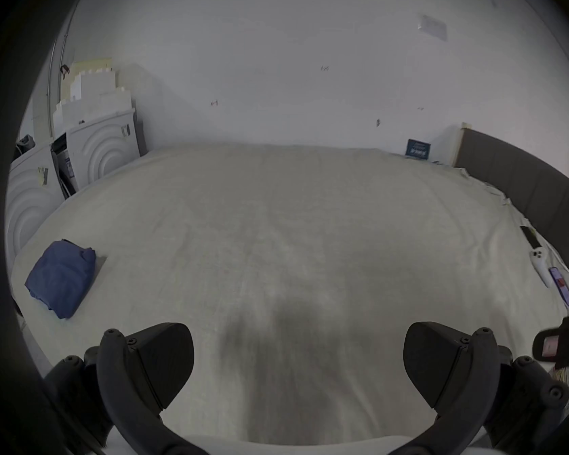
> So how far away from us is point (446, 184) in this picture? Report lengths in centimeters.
57.3
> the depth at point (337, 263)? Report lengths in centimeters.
27.7
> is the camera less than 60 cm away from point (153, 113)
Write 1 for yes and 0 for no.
0
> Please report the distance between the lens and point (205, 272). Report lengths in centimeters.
26.0
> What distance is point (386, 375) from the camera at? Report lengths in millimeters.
143
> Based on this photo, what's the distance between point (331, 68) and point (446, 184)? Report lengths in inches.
32.9
